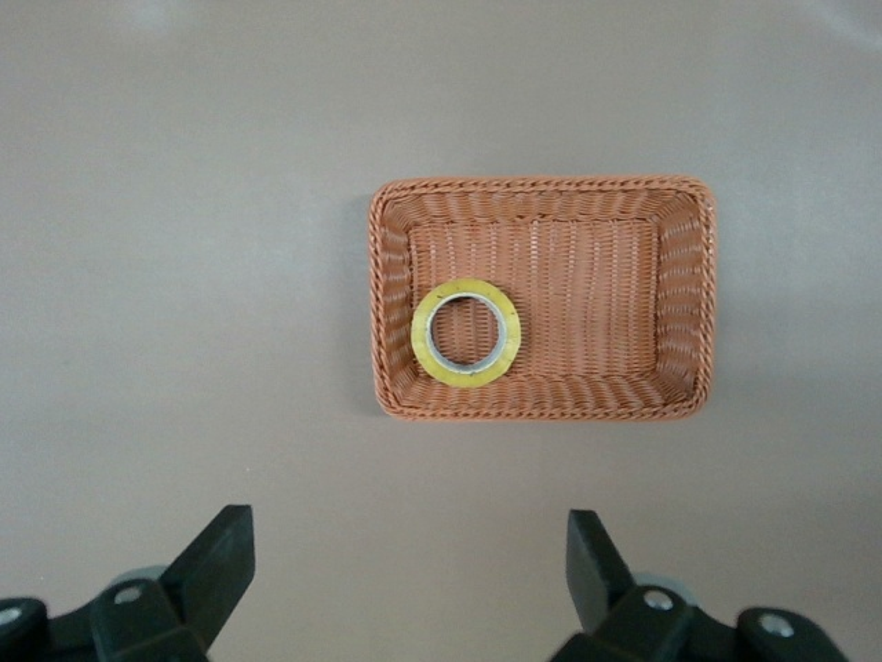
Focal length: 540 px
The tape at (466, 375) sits 16 in from the gripper's fingertips.
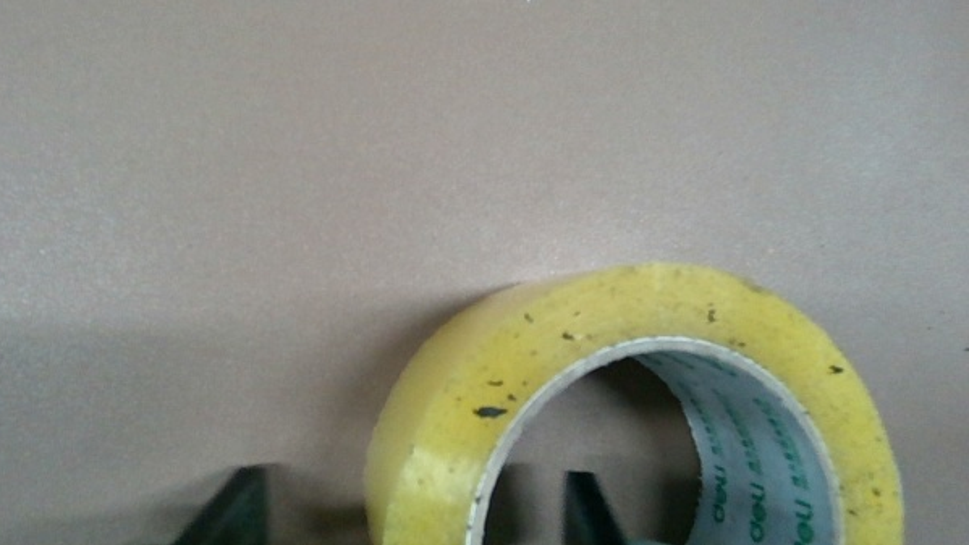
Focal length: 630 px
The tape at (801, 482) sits 4 in from the gripper's fingertips.
